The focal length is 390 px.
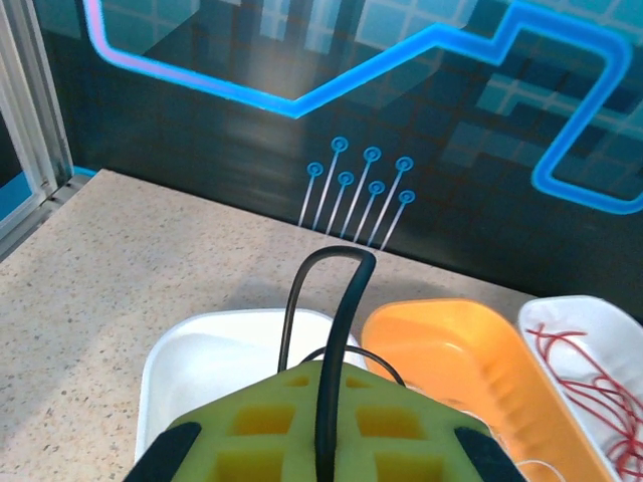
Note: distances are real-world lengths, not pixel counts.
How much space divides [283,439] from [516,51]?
38.2 centimetres

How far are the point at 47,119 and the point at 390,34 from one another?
385 millimetres

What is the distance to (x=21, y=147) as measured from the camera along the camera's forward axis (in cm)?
44.3

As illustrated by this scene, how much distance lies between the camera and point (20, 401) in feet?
0.96

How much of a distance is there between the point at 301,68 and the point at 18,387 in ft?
1.18

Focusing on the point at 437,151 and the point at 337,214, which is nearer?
the point at 437,151

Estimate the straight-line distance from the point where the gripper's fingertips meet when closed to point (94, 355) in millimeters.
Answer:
311

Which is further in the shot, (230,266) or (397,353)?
(230,266)

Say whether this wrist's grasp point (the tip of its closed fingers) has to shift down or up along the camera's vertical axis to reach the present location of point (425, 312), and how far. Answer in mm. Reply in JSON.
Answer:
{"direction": "down", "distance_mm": 36}

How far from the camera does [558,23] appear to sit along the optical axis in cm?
32.0

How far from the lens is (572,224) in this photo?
44.2cm

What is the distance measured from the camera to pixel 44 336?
1.080ft

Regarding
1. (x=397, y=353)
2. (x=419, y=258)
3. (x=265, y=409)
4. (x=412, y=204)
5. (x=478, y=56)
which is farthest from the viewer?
(x=419, y=258)

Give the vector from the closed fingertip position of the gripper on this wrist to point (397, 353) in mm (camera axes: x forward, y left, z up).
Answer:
(299, -75, -80)

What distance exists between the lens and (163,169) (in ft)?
1.57

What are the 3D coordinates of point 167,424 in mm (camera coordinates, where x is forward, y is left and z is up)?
(290, 115, -138)

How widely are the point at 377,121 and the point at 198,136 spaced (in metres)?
0.20

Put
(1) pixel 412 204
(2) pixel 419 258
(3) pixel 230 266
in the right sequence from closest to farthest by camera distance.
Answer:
(3) pixel 230 266 → (1) pixel 412 204 → (2) pixel 419 258

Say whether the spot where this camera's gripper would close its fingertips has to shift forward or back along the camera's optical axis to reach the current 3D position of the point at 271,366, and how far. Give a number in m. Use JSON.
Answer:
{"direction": "forward", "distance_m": 0.259}

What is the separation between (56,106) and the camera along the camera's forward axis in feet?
1.44

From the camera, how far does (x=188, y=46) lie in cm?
37.8

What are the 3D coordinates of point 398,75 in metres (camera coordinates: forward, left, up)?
(0.366, -0.072, 0.155)

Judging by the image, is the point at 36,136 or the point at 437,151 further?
the point at 36,136

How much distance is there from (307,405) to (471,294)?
46.0cm

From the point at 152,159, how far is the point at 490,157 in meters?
0.39

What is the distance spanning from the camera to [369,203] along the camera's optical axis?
1.529ft

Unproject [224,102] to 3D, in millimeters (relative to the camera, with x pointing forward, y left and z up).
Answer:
(411, 102, 145)
